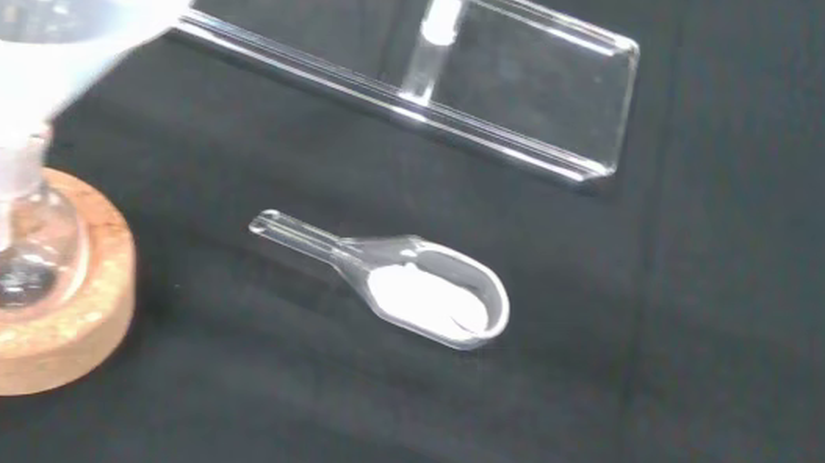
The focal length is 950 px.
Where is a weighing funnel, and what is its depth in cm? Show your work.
Location: (401, 277)
Endpoints: (258, 216), (508, 323)
Apparent span = sqrt((508 - 258)^2 + (323 - 216)^2) = 272 px
Real span: about 11.0 cm
Distance = focal length * real span / apparent span = 950 * 11.0 / 272 = 38.4 cm
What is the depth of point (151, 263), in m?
0.37
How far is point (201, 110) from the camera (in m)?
0.41
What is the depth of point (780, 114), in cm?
49.7
